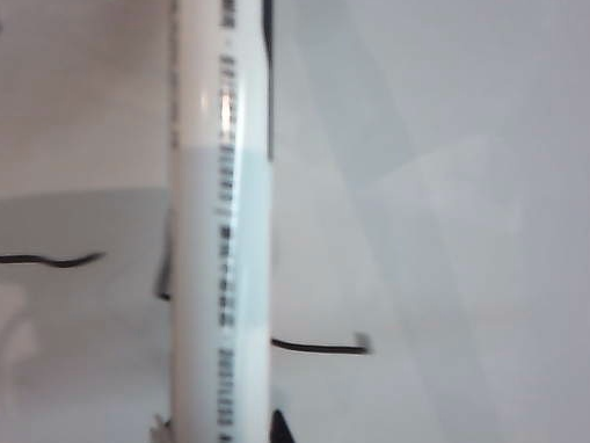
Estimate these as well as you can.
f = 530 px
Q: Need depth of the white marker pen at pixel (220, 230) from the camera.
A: 73mm
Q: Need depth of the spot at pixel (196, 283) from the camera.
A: 74mm
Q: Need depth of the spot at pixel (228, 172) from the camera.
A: 72mm
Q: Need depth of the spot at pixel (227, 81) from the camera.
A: 71mm
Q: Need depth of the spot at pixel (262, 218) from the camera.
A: 76mm
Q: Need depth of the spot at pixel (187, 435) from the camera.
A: 77mm
